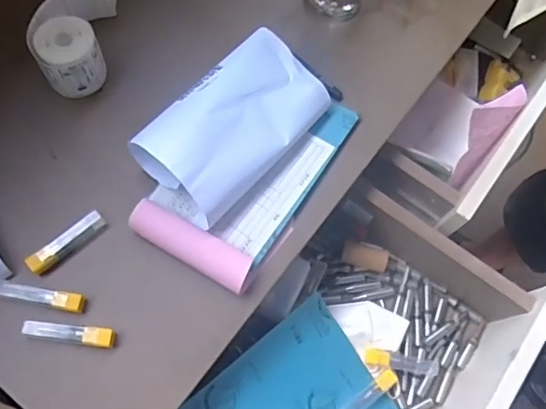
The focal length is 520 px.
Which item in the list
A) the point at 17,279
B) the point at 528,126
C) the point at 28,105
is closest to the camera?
the point at 17,279

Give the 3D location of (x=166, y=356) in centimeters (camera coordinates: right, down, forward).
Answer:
(-10.7, 15.2, 51.7)

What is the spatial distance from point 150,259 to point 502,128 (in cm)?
46.2

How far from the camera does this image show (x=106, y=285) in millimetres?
536

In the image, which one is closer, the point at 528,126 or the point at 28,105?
the point at 28,105

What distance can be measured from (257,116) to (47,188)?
0.246m

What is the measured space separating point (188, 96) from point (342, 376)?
0.372m

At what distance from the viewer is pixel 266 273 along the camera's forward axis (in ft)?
1.797

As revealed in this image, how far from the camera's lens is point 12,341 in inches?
19.64

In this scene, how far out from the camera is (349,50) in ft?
2.083

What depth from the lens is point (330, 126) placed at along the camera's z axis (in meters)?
0.609

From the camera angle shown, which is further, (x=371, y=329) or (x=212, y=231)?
(x=371, y=329)

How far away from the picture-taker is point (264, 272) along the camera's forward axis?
21.48 inches

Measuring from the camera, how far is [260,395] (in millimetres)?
579

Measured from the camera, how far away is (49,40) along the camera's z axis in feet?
1.819

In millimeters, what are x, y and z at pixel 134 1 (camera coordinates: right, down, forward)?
(-166, -243, 616)

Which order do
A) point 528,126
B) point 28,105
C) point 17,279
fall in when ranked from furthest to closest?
point 528,126, point 28,105, point 17,279

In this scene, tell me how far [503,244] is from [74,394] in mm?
1110

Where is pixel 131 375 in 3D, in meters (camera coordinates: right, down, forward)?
(-0.139, 0.167, 0.506)

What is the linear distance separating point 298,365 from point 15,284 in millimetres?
323

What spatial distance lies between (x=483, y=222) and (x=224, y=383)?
0.951 meters

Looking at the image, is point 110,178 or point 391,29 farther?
point 391,29

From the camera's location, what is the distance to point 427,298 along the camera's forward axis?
691 millimetres
